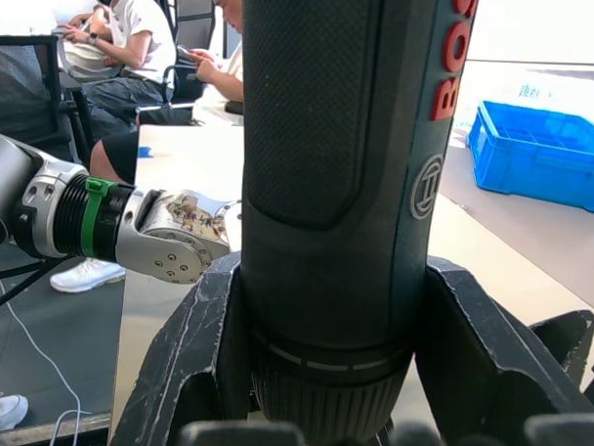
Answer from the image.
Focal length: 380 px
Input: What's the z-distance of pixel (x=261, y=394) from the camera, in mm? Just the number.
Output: 85
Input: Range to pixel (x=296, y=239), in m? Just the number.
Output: 0.063
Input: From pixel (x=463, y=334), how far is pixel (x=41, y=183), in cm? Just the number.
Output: 26.6
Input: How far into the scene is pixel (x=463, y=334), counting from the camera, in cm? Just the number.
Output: 6.3
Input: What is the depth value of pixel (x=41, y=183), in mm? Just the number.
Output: 244
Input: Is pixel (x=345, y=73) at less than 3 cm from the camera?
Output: no
